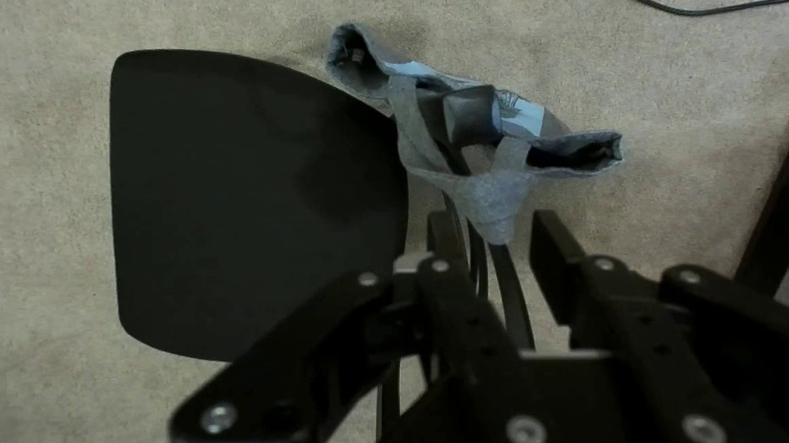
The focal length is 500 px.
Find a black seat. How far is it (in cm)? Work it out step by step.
Pixel: (261, 207)
Opposite edges: (112, 205), (407, 205)
Size in the image = 407 - 112 = 295 px
Physical size ~ 42.2 cm
Depth = focal length * physical size / size in the image = 500 * 42.2 / 295 = 71.5 cm
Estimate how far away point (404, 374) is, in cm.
125.9
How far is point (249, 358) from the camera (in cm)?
9.2
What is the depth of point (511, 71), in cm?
105.4
